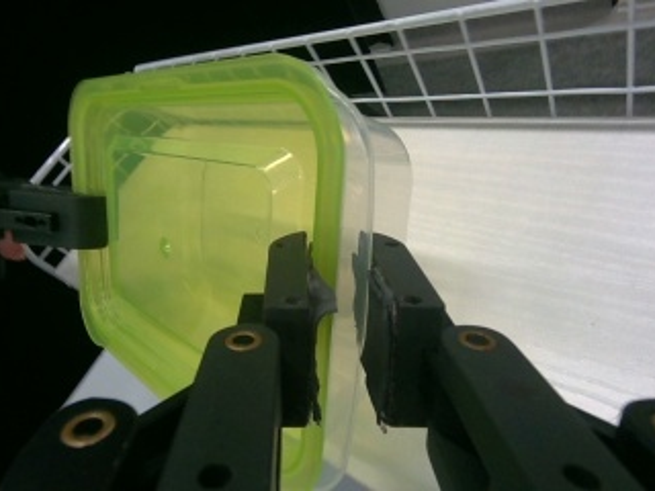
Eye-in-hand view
I'd like the distance from the camera to the surface at <332, 279>. Report lengths in m.
Answer:
It's roughly 0.096 m from the lens.
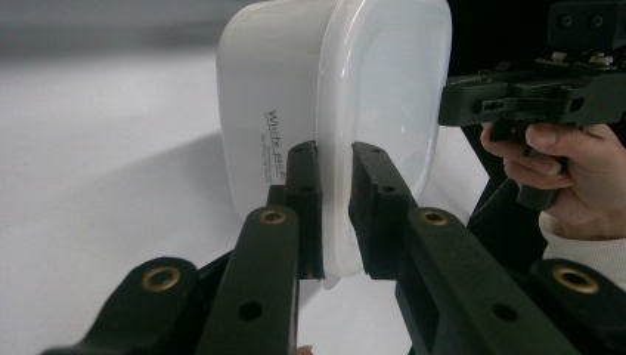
I'd like the distance from the camera to the surface at <442, 145>. Report lengths in m.
Answer:
It's roughly 0.437 m from the lens.
